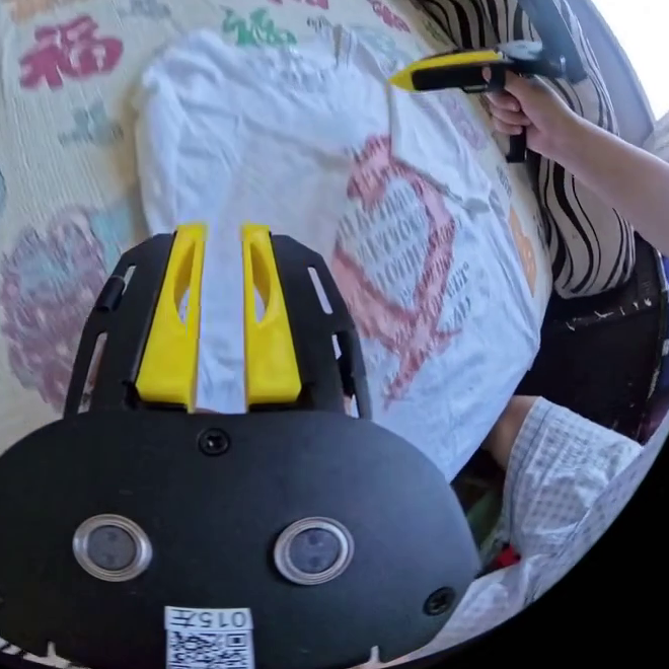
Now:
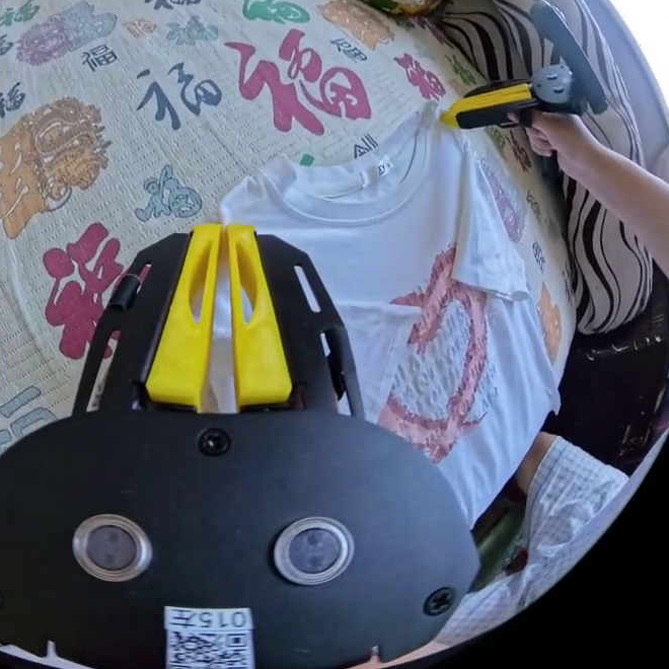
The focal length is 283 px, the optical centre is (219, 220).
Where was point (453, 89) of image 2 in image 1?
[420, 36]
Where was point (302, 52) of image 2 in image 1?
out of view
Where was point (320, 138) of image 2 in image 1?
[280, 8]
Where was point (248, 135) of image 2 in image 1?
out of view
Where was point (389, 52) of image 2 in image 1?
out of view
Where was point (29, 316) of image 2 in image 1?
[5, 69]
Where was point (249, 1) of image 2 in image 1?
out of view
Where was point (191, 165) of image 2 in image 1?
[170, 0]
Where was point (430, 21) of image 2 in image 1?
out of view
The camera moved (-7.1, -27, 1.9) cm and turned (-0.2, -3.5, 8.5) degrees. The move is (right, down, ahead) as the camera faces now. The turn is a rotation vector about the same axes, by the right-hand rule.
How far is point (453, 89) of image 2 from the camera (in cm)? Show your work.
In image 1: (420, 36)
Lens distortion: too large to triangulate
Depth ≈ 52.0 cm
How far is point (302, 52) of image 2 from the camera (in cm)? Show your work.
In image 1: out of view, so can't triangulate
Depth ≈ 45.5 cm
